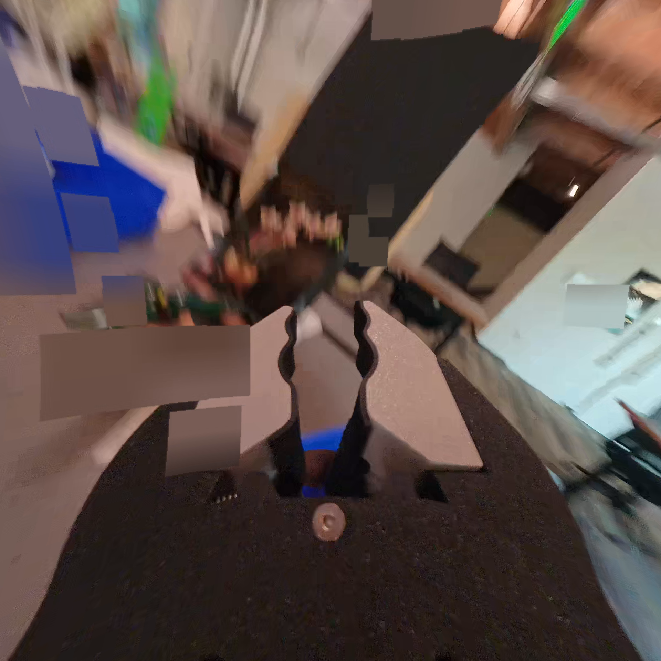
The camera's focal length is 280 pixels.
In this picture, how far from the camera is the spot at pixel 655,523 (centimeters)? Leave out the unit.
248.7
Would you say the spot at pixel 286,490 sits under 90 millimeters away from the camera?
no
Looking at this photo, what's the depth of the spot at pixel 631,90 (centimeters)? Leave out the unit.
335.5
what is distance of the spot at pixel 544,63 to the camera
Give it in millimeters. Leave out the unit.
3092
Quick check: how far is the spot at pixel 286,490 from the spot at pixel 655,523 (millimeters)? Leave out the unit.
4051
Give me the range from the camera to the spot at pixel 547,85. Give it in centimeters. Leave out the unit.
331.8
